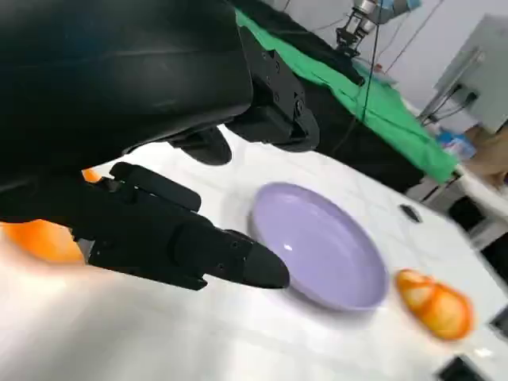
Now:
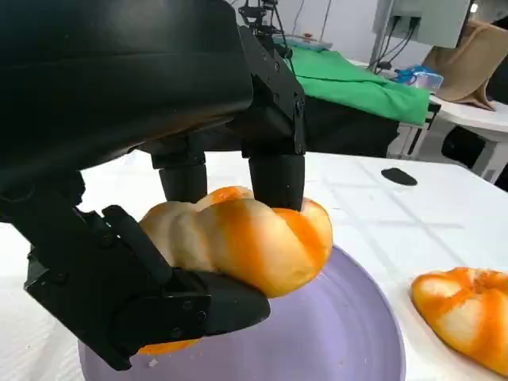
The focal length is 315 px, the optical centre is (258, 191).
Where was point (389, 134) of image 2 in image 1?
[414, 180]
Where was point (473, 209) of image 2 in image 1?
[451, 255]
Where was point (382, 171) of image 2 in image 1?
[402, 205]
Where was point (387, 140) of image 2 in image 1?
[411, 184]
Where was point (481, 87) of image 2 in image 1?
[500, 173]
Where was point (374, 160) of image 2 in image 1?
[397, 195]
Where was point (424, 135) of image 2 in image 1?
[439, 192]
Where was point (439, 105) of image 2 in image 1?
[461, 174]
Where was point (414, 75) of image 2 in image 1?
[453, 140]
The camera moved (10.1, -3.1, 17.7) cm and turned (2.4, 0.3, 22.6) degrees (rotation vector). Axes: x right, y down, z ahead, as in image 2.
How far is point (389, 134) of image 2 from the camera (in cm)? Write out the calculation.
Match in image 1: (414, 180)
Lens distortion: small
Corrected for the turn = (414, 180) rotated by (-2.4, -0.3, -22.6) degrees = (398, 135)
Disparity in x = 398 − 389 = 9 px, too small to triangulate
Depth ≈ 74.9 cm
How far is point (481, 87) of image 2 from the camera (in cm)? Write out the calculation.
Match in image 1: (500, 173)
Lens distortion: small
Corrected for the turn = (500, 173) rotated by (-2.4, -0.3, -22.6) degrees = (473, 96)
Disparity in y = 96 − 87 = 9 px, too small to triangulate
Depth ≈ 93.5 cm
